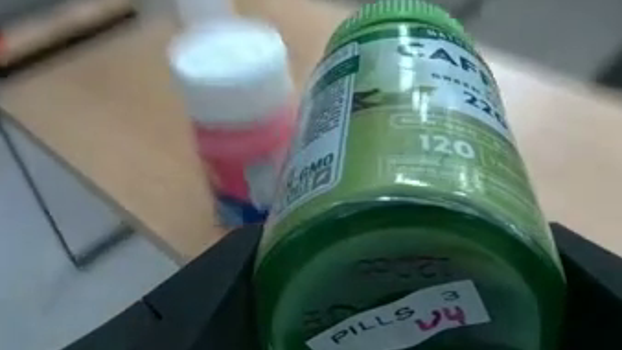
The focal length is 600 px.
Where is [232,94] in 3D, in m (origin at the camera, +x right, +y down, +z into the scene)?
(-0.024, -0.026, 0.193)

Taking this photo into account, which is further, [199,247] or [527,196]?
[199,247]

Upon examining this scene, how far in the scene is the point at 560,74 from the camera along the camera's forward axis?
200.4 centimetres

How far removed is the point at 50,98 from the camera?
1.126 ft

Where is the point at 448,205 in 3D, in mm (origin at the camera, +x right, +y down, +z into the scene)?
(18, 4, 76)

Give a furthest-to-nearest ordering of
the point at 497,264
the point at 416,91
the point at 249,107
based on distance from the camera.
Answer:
the point at 249,107
the point at 416,91
the point at 497,264

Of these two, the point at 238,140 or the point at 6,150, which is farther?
the point at 6,150

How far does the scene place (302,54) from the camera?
341mm

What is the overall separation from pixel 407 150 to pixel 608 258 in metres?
0.037

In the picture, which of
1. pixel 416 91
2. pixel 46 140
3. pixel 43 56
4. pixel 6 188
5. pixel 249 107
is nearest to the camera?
pixel 416 91

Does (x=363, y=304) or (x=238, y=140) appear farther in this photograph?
(x=238, y=140)

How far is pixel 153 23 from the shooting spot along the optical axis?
39.6cm

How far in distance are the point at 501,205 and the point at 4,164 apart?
1.845 feet

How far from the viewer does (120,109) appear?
0.323 m

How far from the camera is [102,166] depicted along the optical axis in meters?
0.290

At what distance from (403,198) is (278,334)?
2.8 centimetres

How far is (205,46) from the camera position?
0.204 metres

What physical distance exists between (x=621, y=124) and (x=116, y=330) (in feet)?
0.836

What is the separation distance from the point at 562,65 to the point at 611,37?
0.292 m

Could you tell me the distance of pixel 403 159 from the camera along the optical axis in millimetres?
82

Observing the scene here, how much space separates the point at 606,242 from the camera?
0.214 metres

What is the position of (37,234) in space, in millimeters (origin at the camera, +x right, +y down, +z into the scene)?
(-209, 46, 480)
